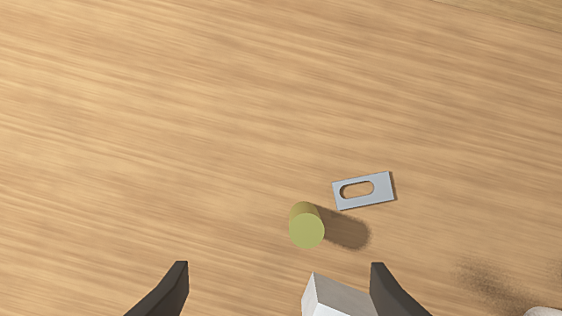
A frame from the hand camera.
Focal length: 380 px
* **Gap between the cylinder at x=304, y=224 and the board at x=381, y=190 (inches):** 0.9
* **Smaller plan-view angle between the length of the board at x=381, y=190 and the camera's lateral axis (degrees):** 12
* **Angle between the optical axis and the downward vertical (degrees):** 2
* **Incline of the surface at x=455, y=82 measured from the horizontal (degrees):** 0
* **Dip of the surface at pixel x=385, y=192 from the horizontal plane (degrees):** 0
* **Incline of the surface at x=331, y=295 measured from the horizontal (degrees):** 90
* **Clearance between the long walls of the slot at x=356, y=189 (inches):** 0.7
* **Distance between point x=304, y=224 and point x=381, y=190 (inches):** 4.7
